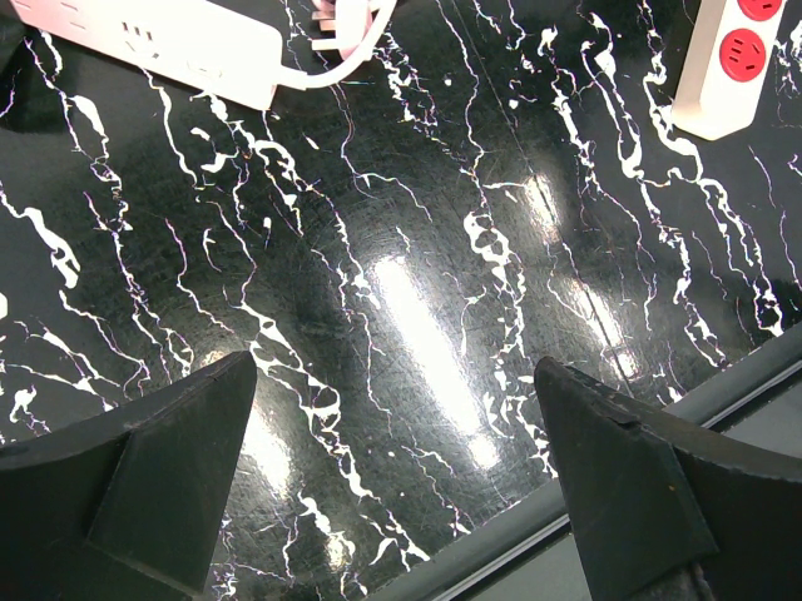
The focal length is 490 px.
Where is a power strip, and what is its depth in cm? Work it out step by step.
Location: (724, 68)
Edges: (688, 54), (764, 74)
Size in pixels = √((764 - 688)² + (74 - 54)²) = 79 px
Real size ≈ 5.3 cm
Depth = focal length · real size / size in pixels = 490 · 5.3 / 79 = 32.9 cm
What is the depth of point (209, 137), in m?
0.305
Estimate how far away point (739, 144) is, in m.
0.377
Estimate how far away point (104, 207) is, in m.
0.296
